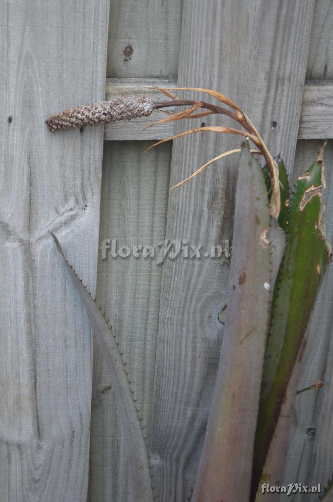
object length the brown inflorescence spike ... 12.1cm
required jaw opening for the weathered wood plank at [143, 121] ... 7.5cm
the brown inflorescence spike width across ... 2.3cm
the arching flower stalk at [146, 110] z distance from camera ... 52.0cm
